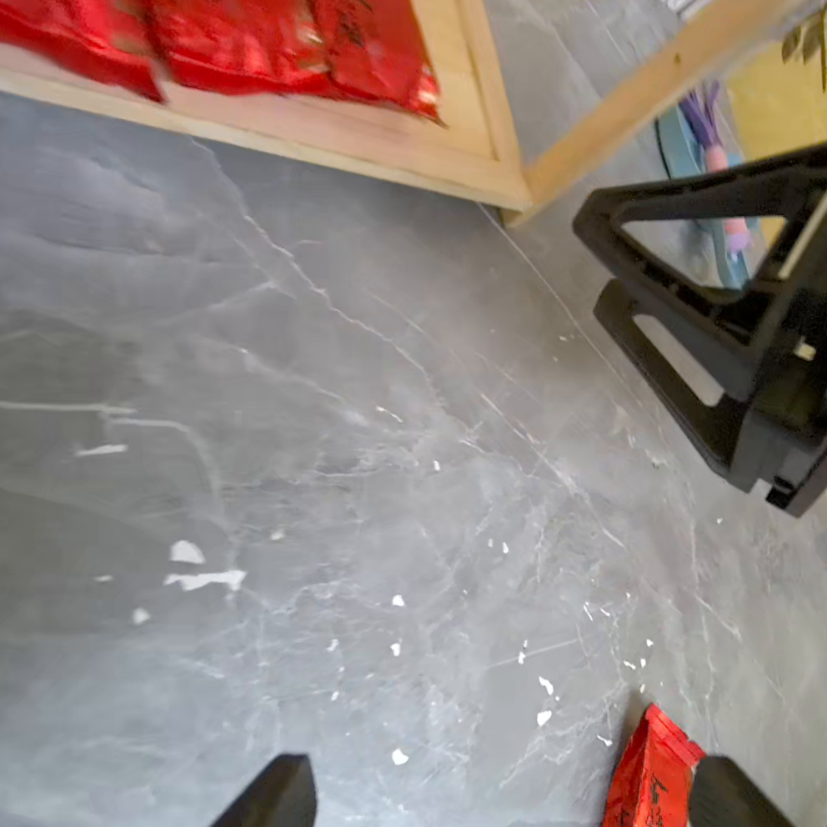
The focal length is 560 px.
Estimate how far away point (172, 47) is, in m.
0.175
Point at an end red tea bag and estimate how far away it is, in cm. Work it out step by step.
Pixel: (235, 36)
Endpoints: (156, 40), (322, 40)
Size in the image = 322 - 156 = 166 px
True size ≈ 5.6 cm
Depth = focal length · true size / size in the image = 560 · 5.6 / 166 = 18.9 cm
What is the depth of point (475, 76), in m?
0.300
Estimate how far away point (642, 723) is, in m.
0.303
